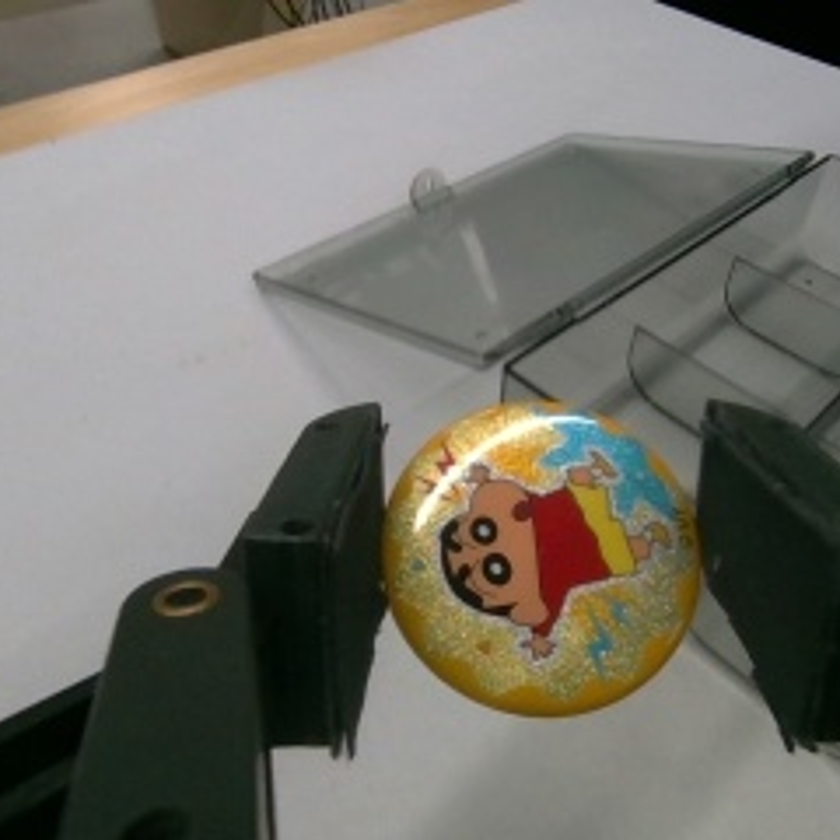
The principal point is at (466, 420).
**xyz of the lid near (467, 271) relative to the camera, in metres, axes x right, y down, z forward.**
(0.000, -0.058, 0.295)

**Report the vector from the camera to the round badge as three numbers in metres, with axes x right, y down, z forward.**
(0.009, 0.013, 0.089)

